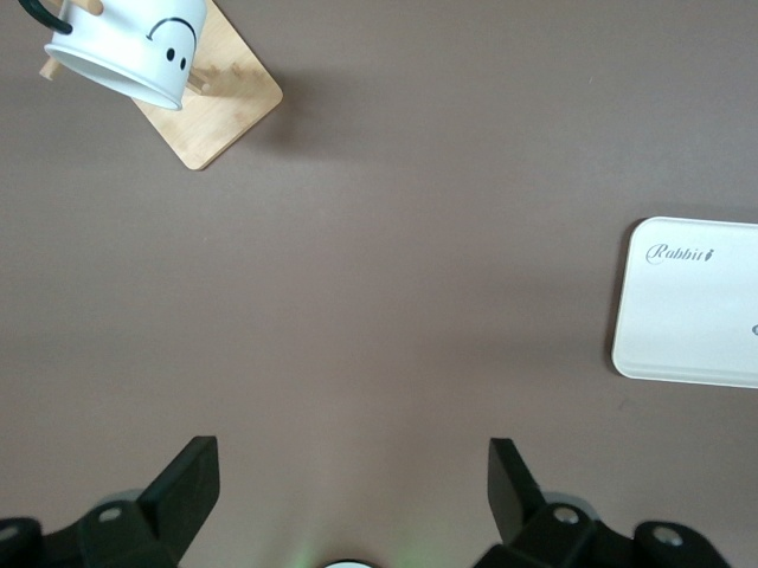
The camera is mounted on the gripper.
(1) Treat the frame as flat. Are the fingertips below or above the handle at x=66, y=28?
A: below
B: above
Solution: A
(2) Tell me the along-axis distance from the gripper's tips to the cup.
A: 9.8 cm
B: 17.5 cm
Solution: B
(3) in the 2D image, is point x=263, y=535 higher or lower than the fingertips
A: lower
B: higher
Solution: A
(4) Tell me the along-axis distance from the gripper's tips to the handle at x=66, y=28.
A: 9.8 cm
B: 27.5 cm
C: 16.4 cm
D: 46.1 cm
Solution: C
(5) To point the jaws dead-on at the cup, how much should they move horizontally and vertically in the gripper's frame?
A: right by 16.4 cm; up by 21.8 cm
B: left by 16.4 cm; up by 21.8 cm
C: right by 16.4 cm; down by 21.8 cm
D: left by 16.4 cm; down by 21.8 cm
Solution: B
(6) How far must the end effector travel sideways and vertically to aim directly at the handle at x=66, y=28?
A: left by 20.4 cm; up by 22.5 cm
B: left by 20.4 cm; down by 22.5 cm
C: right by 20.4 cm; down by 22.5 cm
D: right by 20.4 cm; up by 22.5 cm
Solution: A
